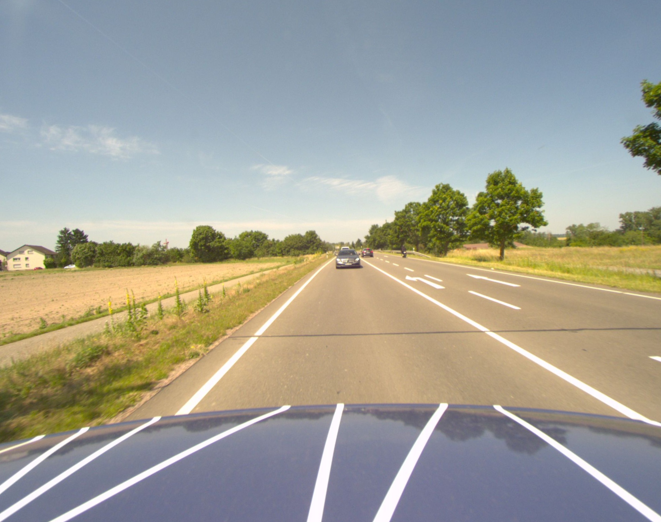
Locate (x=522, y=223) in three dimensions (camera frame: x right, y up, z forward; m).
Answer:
(13.56, 2.65, 20.94)

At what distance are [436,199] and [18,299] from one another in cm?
4009

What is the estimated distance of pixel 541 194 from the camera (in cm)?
2205

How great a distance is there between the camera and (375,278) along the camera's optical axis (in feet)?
52.0

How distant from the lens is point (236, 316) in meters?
8.12

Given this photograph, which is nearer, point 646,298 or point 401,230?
point 646,298

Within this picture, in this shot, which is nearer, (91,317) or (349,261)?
(91,317)

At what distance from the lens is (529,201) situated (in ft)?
70.4

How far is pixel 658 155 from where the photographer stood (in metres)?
9.58

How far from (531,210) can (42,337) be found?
2761 centimetres

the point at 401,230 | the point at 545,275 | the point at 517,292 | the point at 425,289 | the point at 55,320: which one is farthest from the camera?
the point at 401,230

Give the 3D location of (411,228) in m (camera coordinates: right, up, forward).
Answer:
(15.19, 5.99, 55.98)

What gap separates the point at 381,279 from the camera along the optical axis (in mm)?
15033

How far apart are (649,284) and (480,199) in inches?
576

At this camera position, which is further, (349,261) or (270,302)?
(349,261)

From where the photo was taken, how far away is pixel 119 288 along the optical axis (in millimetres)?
28746

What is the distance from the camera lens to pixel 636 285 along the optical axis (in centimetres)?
1007

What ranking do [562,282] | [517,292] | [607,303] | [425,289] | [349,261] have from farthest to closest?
[349,261]
[562,282]
[425,289]
[517,292]
[607,303]

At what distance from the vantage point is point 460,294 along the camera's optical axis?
9.90 metres

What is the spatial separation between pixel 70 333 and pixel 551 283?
18.7 metres

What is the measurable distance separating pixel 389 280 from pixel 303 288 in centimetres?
445

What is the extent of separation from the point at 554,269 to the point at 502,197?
11737mm

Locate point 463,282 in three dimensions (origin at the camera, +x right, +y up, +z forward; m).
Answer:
(5.71, -0.91, 12.89)
